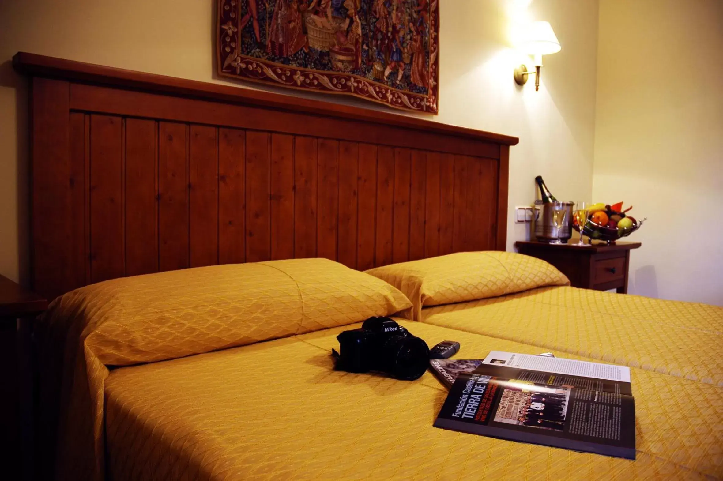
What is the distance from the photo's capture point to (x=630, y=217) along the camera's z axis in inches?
101

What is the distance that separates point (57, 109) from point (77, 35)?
0.73ft

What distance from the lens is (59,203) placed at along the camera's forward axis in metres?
1.34

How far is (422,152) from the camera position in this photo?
87.7 inches

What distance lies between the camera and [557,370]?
1022 millimetres

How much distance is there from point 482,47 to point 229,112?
147cm

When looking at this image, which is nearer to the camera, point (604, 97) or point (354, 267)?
point (354, 267)

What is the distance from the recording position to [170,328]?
1116 millimetres

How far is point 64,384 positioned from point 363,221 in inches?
47.0

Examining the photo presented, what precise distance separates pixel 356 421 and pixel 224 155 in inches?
42.4

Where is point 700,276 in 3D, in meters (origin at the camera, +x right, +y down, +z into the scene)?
(2.07, 0.22, 3.10)

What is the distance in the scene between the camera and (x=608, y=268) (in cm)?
262

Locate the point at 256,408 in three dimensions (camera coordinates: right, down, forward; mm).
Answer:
(-181, 289, 872)

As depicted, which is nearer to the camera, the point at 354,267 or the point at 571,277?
the point at 354,267

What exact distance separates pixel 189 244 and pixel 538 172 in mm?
2133

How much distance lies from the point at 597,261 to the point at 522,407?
1.91 m

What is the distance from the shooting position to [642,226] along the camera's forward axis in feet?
11.0

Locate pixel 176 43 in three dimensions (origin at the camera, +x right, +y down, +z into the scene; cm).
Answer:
(-56, -60, 155)

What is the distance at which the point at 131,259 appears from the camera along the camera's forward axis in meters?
1.48

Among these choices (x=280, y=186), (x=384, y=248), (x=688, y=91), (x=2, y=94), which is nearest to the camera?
(x=2, y=94)

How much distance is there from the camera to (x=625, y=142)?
133 inches

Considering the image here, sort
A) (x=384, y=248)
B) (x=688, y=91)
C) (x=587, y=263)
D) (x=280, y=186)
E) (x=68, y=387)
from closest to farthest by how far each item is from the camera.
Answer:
(x=68, y=387) < (x=280, y=186) < (x=384, y=248) < (x=587, y=263) < (x=688, y=91)

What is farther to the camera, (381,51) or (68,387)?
(381,51)
